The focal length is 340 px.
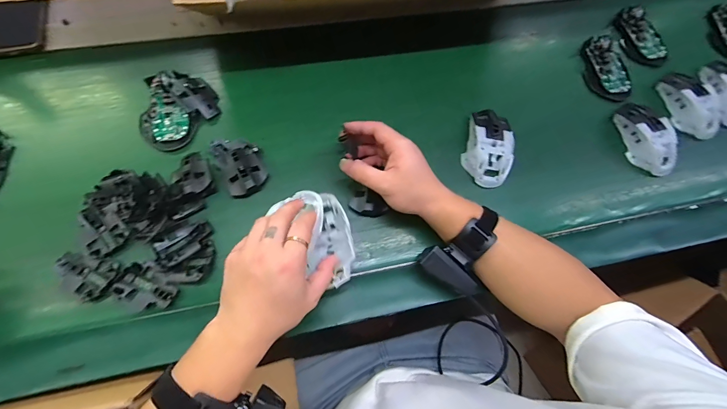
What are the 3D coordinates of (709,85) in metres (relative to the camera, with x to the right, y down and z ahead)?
(0.535, -0.185, 0.528)

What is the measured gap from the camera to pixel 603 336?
1.077ft

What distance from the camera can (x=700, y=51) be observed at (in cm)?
59.9

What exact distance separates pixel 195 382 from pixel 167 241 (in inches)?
7.56

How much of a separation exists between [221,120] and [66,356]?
12.91 inches

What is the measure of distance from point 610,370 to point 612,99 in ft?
1.366

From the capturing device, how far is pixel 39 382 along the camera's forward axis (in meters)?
0.359

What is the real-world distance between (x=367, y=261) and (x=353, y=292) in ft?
0.138

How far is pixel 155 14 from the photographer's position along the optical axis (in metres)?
0.515

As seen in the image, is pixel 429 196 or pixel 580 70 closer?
pixel 429 196

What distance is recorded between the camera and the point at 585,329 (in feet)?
1.132

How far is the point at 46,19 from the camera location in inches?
19.54

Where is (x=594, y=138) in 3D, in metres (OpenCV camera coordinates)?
(0.372, -0.106, 0.550)

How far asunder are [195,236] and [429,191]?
28.5cm

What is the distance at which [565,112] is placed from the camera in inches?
22.90

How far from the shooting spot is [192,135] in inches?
17.99

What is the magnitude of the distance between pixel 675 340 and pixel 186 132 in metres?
0.587

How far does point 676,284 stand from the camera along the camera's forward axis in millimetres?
854

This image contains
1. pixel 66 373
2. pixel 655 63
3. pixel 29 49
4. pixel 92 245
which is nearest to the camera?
pixel 66 373

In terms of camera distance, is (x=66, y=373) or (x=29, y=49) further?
(x=29, y=49)

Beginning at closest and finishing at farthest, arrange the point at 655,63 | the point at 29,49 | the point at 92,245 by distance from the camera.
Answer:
1. the point at 92,245
2. the point at 29,49
3. the point at 655,63

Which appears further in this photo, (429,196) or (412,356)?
(412,356)

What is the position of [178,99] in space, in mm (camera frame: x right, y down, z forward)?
(-247, -140, 457)
